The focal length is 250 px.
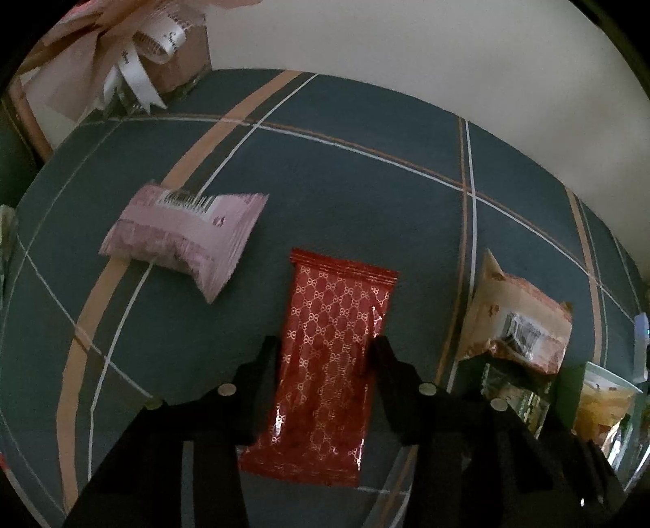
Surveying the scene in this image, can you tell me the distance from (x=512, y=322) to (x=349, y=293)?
0.091 metres

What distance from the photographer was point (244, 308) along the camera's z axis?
13.2cm

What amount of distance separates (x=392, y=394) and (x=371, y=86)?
1.085ft

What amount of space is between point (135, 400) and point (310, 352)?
0.114m

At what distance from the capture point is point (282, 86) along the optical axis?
23.0cm

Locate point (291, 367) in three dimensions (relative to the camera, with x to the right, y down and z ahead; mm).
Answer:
(-14, 39, 105)

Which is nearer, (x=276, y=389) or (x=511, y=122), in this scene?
(x=276, y=389)

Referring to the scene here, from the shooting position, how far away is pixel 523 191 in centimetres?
19.5

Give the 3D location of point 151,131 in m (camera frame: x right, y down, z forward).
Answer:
(-0.194, -0.166, 0.193)

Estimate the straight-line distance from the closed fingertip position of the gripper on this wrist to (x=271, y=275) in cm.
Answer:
4.8

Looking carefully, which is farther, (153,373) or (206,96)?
(206,96)

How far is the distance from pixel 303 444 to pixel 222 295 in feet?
0.296

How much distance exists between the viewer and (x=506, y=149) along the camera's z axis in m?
0.225

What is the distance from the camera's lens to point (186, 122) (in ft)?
0.648

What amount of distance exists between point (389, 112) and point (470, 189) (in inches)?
4.81

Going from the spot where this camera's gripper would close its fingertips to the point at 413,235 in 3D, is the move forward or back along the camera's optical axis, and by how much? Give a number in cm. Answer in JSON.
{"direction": "forward", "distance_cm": 2.7}

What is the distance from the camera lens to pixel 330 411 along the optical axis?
0.099 metres

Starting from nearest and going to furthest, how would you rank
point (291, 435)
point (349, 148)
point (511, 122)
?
point (291, 435), point (349, 148), point (511, 122)

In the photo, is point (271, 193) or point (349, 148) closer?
point (271, 193)

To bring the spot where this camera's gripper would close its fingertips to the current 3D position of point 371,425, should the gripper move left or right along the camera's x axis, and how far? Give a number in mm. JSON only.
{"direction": "right", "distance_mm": 25}

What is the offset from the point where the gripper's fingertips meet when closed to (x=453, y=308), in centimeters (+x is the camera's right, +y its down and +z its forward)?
(8.1, -1.6, 0.9)

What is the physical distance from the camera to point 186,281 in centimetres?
13.5

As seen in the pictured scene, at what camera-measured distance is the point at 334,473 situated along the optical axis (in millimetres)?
85

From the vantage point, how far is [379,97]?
231 millimetres

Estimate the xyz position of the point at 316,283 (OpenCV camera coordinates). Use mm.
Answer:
(-4, 2, 122)

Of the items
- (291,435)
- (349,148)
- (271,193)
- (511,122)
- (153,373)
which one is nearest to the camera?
(291,435)

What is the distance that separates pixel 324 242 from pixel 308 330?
0.195ft
